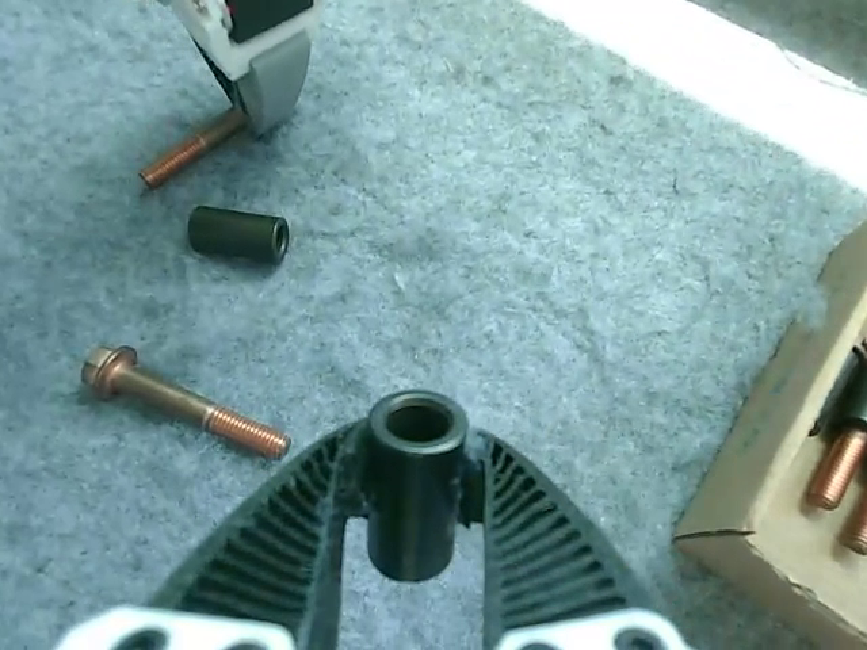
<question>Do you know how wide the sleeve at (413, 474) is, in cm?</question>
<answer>About 2.0 centimetres</answer>
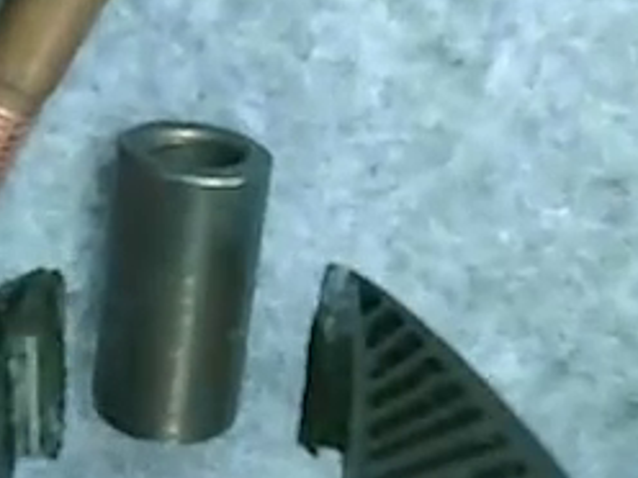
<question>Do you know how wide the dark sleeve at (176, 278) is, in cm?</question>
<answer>About 1.7 centimetres</answer>
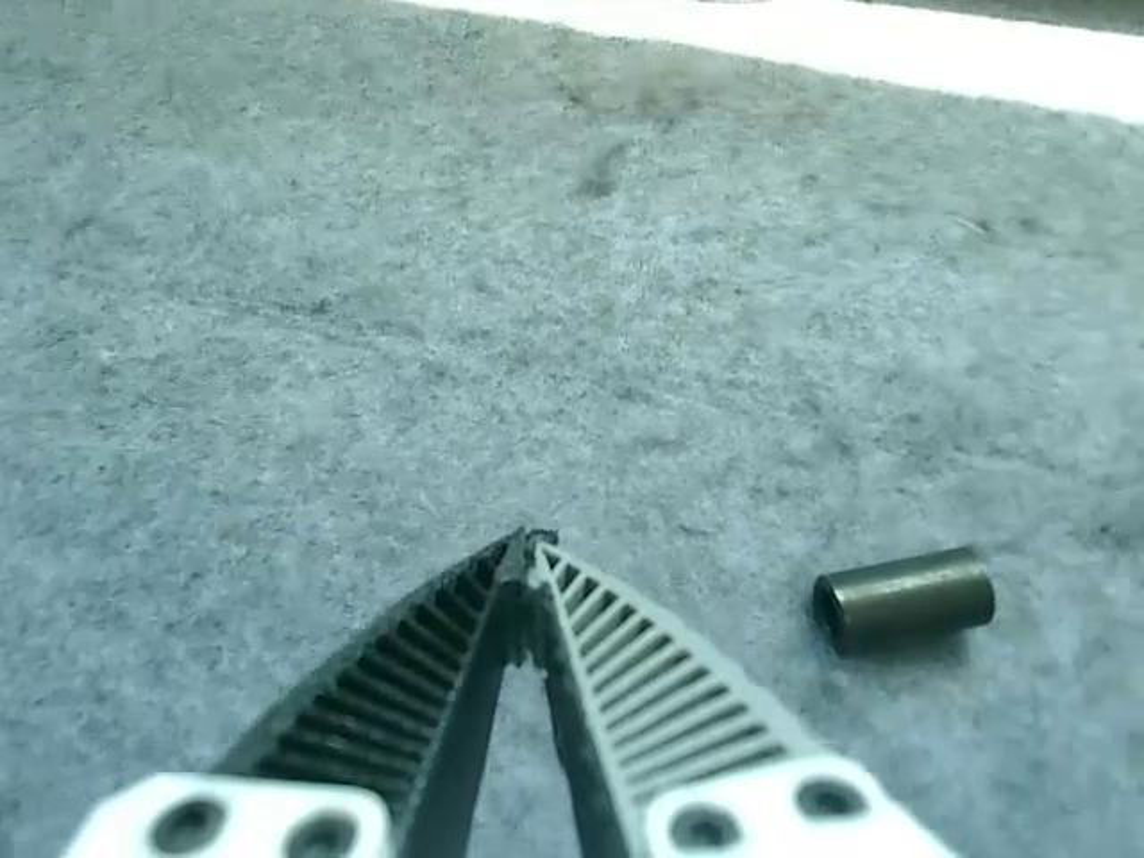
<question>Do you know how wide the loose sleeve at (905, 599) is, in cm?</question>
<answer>About 1.6 centimetres</answer>
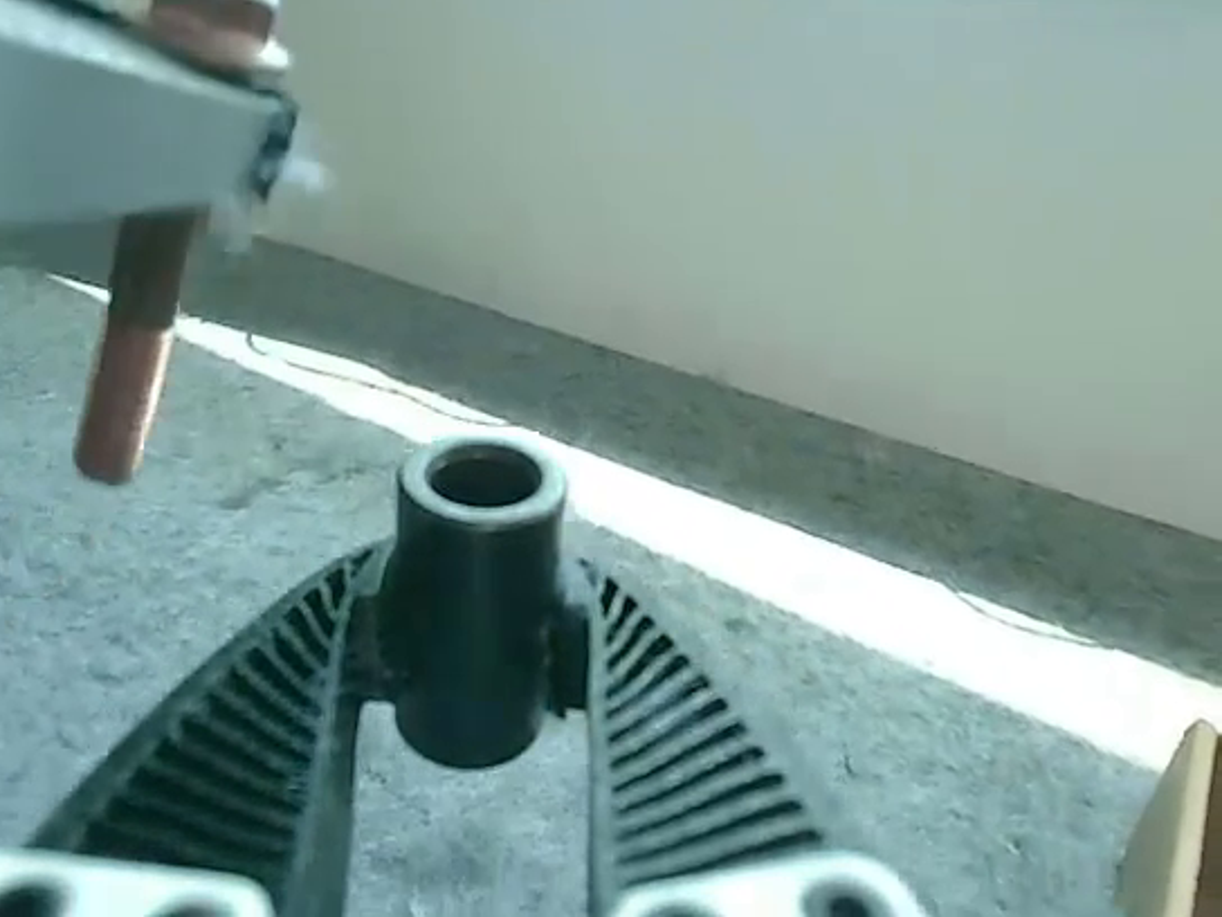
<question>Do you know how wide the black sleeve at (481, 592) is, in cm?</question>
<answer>About 2.0 centimetres</answer>
